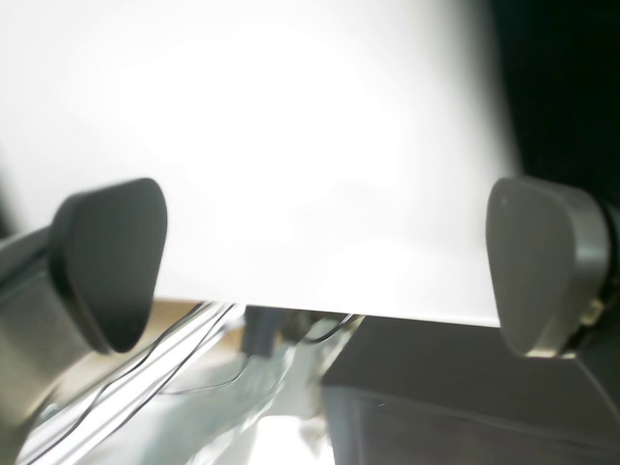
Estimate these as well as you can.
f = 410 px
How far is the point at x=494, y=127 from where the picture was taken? The distance from the camera to the point at x=494, y=127 is 0.140 meters.
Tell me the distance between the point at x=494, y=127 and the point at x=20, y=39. The point at x=494, y=127 and the point at x=20, y=39 sit about 0.257 meters from each other.
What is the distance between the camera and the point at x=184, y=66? The distance between the lens and the point at x=184, y=66 is 0.193 meters.
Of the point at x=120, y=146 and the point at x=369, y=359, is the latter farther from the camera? Yep.
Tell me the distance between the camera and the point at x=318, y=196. The camera sees the point at x=318, y=196 at a depth of 0.181 meters.
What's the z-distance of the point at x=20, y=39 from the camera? In this image, the depth of the point at x=20, y=39 is roughly 0.240 meters.
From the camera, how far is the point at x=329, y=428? As far as I can tell, the point at x=329, y=428 is 0.619 meters from the camera.
